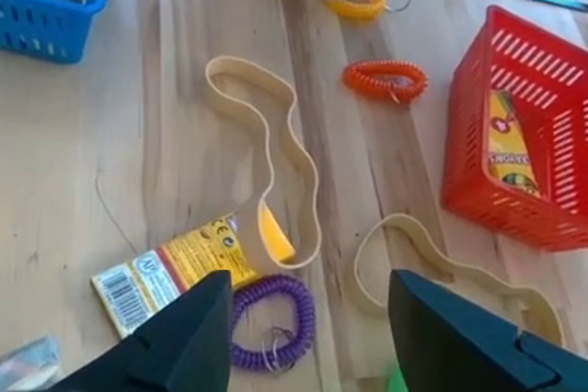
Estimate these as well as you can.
- measured fingertip distance to the orange coil near [365, 74]: 10.5 inches.
- end effector to the yellow crayon pack near [510, 165] axial: 8.7 inches.
- the yellow crayon pack near [510, 165] L/R: Right.
